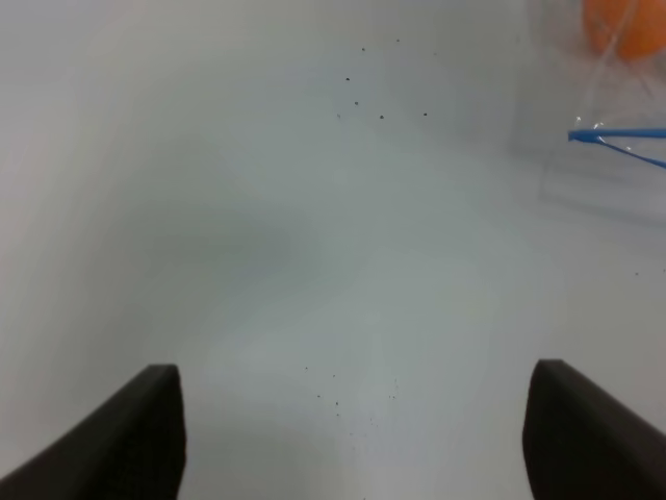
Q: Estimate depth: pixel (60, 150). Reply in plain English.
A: Pixel (60, 150) lies at roughly 43.7 centimetres from the camera.
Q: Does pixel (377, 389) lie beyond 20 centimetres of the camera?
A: Yes
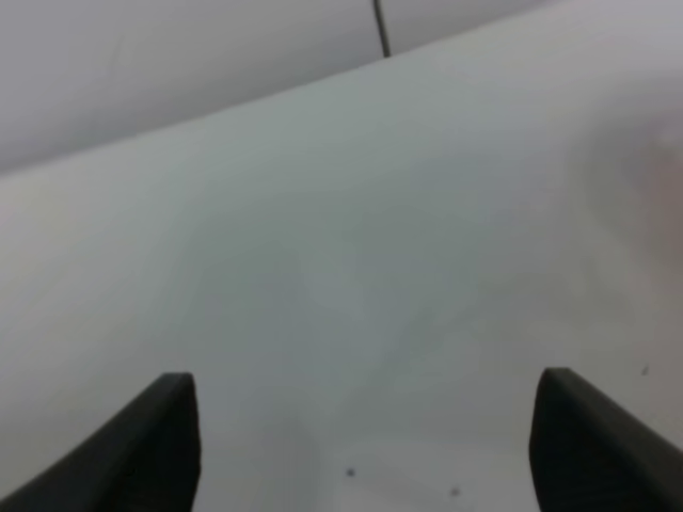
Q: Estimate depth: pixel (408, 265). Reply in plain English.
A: Pixel (408, 265) lies at roughly 25.9 centimetres from the camera.
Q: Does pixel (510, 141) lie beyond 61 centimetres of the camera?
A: No
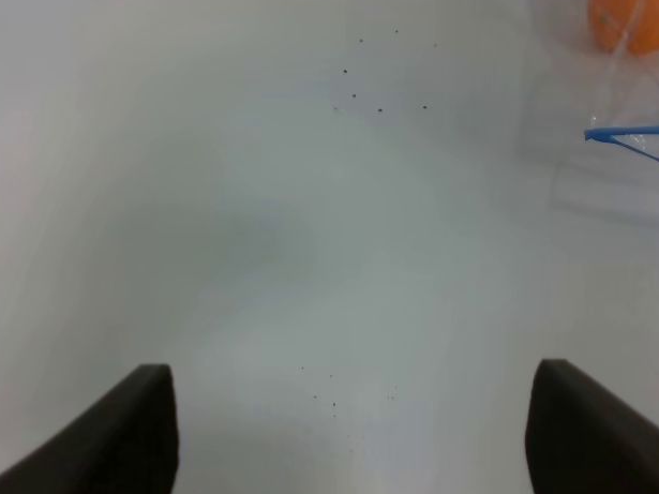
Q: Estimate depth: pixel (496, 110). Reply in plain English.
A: Pixel (496, 110) lies at roughly 48.1 centimetres from the camera.
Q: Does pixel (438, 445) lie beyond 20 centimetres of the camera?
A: Yes
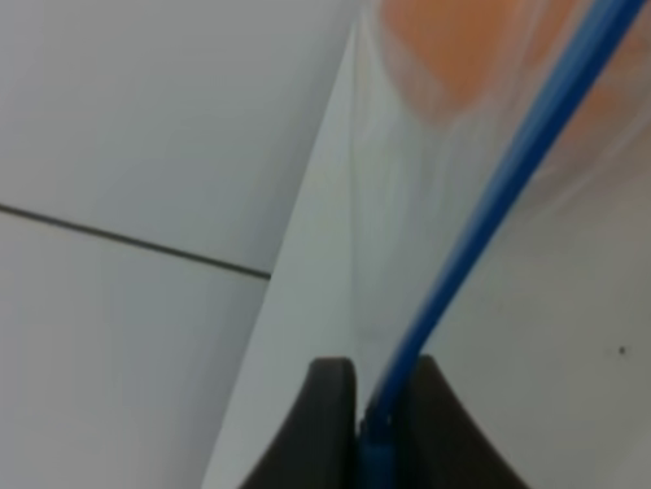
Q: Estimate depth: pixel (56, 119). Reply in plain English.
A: Pixel (56, 119) lies at roughly 41.3 centimetres from the camera.
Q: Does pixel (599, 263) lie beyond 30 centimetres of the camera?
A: No
